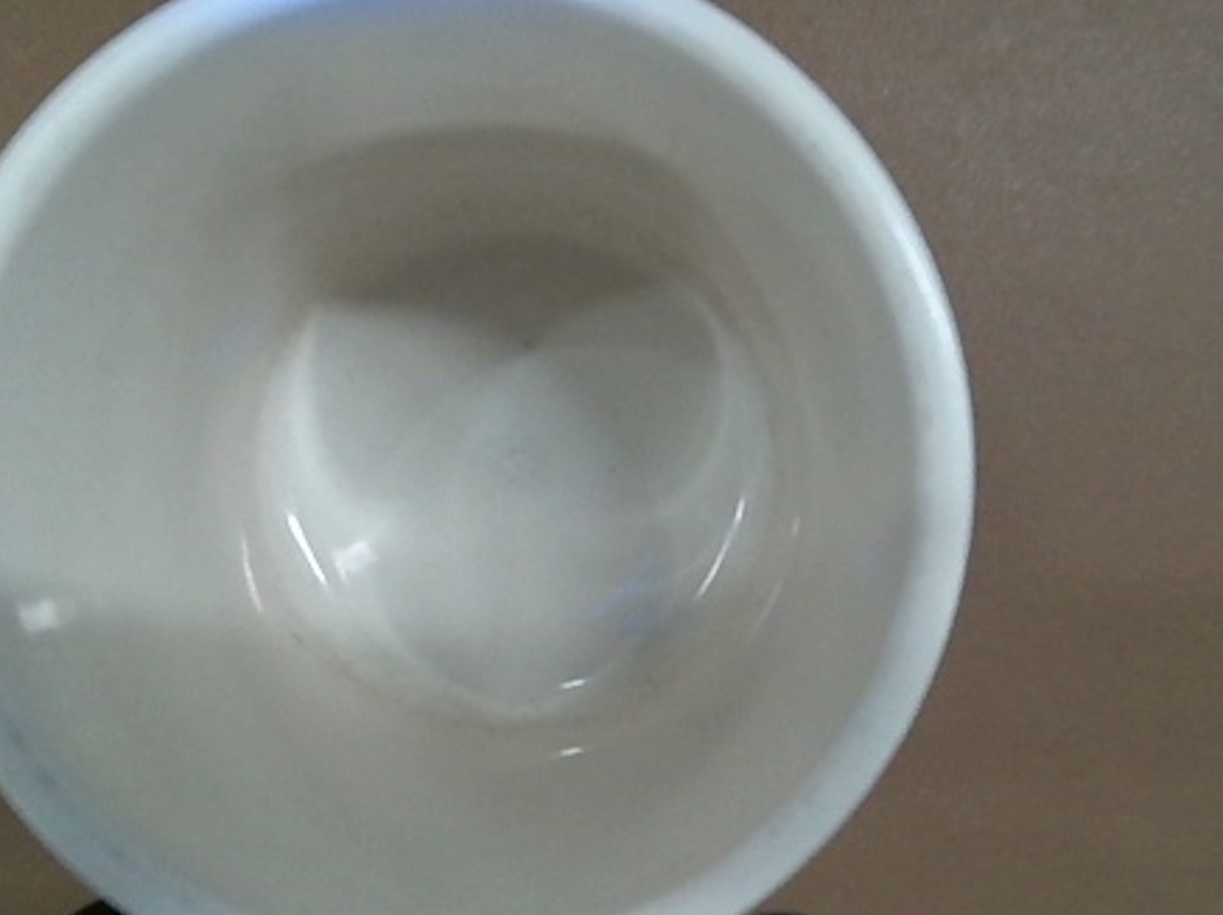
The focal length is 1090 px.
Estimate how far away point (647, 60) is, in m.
0.101
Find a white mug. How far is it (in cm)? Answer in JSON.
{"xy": [440, 421], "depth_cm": 18.2}
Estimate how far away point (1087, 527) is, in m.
0.204
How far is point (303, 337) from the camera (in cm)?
17.2
